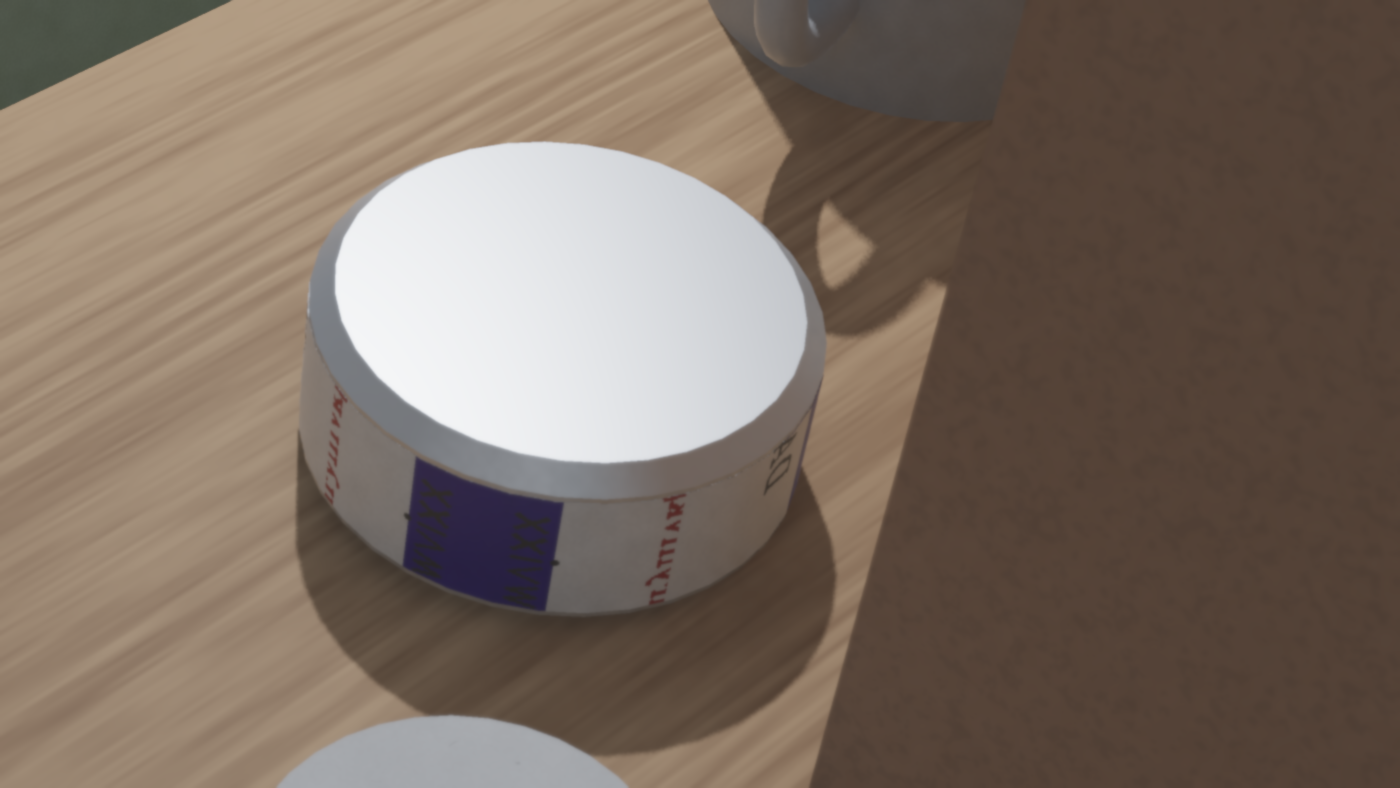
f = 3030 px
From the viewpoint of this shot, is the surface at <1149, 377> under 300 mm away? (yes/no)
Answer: No.
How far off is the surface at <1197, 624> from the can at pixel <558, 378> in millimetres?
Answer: 133 mm.
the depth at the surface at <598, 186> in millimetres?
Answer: 513 mm.
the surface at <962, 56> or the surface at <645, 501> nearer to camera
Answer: The surface at <645, 501>.
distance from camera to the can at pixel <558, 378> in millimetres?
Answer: 477 mm.
